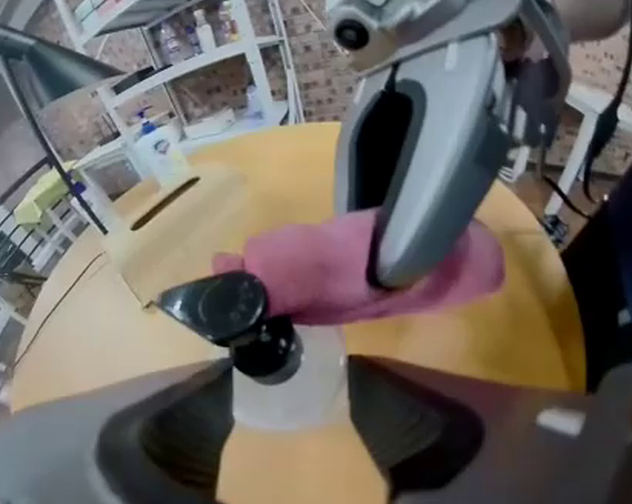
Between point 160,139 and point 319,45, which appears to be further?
point 319,45

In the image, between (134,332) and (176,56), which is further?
(176,56)

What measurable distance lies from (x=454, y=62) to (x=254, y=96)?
1.168 metres

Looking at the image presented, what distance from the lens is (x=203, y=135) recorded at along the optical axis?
3.767ft

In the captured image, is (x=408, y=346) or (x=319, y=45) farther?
(x=319, y=45)

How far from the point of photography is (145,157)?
0.412 meters

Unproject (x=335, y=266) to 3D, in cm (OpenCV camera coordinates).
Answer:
(0.9, 0.7, 10.6)

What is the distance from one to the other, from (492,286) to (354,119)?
5.39 inches

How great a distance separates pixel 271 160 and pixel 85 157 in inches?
86.63

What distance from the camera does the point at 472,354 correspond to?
0.617 ft

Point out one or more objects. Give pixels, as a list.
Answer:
- small clear soap dispenser [276,386]
- pump [214,306]

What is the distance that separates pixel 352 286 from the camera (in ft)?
0.357

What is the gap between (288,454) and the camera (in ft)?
0.505

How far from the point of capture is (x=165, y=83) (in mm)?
1282

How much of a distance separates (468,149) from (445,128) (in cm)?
1.4

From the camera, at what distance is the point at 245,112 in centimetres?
130.0

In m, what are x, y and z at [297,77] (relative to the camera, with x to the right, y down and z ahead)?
(-0.088, -1.115, 1.261)

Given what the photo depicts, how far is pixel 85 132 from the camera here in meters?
1.608
